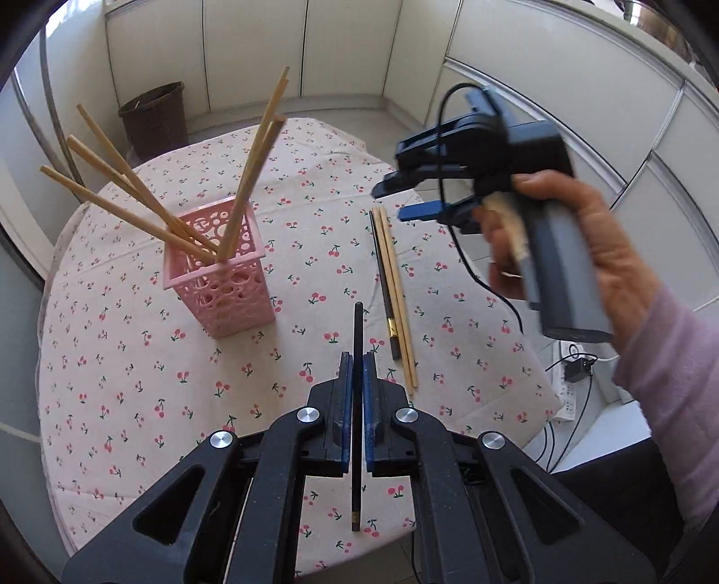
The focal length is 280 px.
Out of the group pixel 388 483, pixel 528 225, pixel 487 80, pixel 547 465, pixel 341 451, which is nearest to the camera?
pixel 341 451

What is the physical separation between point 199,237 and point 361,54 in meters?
1.222

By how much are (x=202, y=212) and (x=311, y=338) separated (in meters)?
0.152

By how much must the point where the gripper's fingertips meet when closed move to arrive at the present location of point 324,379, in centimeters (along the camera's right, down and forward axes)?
(-3.1, 4.2, 10.8)

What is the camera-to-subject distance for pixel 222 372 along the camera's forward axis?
22.7 centimetres

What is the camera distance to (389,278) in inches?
11.80

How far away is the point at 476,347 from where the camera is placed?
27.4 cm

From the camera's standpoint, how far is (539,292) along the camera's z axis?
0.422ft

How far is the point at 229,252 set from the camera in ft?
0.555

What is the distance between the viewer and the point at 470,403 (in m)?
0.241

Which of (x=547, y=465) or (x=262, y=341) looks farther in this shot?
(x=547, y=465)

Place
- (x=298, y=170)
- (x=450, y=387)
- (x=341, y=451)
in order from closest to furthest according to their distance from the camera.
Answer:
(x=341, y=451)
(x=450, y=387)
(x=298, y=170)

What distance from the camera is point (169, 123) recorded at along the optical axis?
2.071 feet

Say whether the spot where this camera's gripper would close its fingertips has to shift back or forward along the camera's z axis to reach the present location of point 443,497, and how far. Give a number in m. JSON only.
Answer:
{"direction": "back", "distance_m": 0.085}

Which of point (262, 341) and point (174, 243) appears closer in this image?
point (174, 243)

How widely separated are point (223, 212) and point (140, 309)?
0.160 metres

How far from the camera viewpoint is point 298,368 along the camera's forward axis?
0.789ft

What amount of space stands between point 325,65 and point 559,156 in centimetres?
121.4

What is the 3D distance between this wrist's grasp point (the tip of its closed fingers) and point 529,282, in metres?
0.104

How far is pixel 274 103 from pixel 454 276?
10.54 inches

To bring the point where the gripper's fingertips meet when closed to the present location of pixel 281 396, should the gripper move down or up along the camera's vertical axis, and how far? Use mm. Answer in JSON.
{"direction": "down", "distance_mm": 56}

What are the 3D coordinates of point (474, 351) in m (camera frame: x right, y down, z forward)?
(0.121, 0.062, 0.271)

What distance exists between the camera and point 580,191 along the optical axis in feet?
0.388

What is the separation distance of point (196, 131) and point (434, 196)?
104.9cm

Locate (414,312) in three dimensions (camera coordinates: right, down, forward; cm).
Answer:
(5.8, 2.1, 28.7)

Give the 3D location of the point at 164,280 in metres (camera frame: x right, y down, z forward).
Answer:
(-0.135, -0.009, 0.157)

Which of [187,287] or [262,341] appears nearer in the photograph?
[187,287]
